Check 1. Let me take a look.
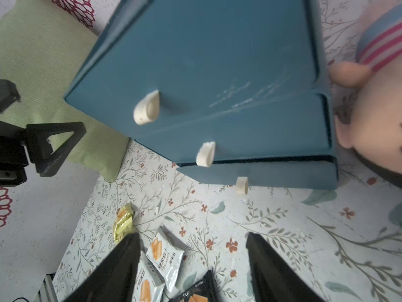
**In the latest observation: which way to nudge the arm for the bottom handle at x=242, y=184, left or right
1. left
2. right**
2

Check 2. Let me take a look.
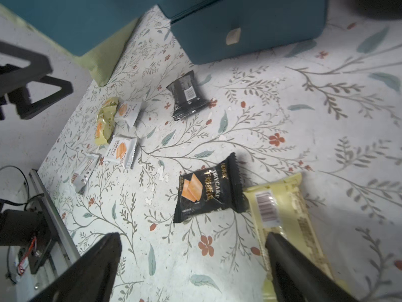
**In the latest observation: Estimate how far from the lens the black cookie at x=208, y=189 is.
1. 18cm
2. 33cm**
1

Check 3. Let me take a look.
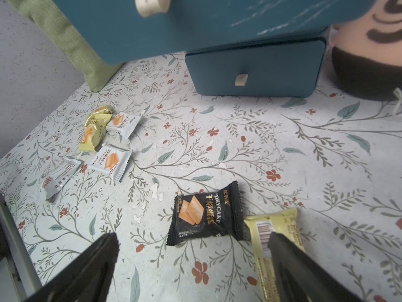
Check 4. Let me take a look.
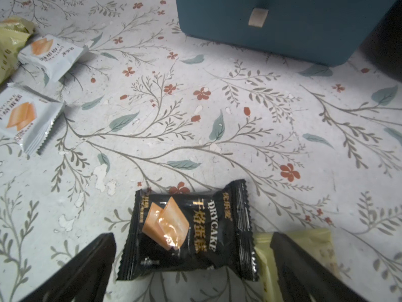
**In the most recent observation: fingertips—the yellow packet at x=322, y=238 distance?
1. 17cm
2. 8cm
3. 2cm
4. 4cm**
2

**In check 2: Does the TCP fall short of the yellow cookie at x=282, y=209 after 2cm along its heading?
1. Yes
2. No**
1

